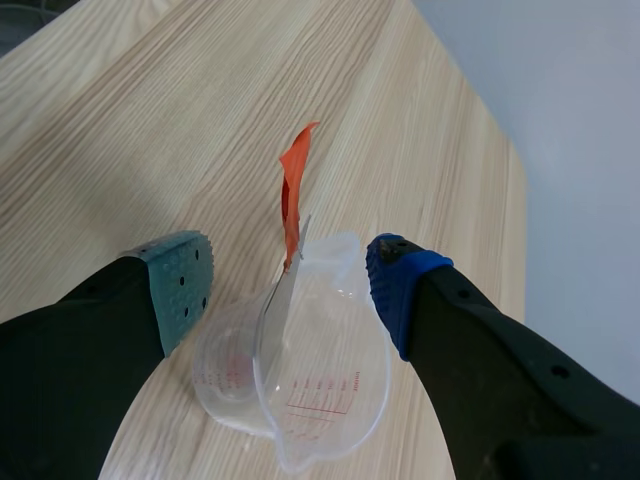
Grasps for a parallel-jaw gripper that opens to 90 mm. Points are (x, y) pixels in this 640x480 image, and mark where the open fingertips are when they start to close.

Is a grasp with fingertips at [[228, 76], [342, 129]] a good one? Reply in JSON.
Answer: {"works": false, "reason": "misses"}

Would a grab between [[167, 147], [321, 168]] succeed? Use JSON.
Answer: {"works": true}

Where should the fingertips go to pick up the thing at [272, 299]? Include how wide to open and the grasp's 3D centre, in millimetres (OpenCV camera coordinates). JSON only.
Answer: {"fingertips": [[182, 197], [324, 222]], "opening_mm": 57, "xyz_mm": [-22, -9, 137]}

